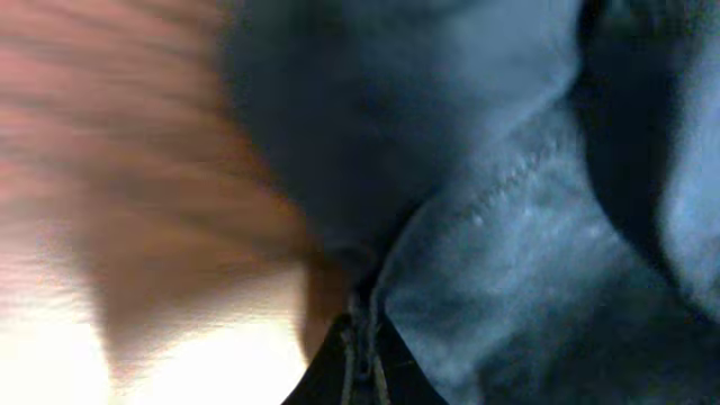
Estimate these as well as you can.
Query: the depth at the spot at pixel (551,378) in inches? Just the number.
Result: 6.2
Query: I want to know how far the spot at pixel (464,36) is from the camera. In inches, please. Just the number.
Result: 4.6
Query: Find the distance between the spot at pixel (376,80) and the camera. In inches, please. Just the number.
Result: 4.4
Query: Please tell me the depth of the spot at pixel (312,142) as seen from the camera. In inches, please. Just the number.
Result: 4.3
Query: How far away does the spot at pixel (387,150) sit from the point where this was shot in inches? Just the number.
Result: 4.6
Query: From this vantage point, how far off is the spot at pixel (587,384) in inches? Just the number.
Result: 6.5
Query: Say the depth of the spot at pixel (405,270). In inches, please. Just the number.
Result: 4.7
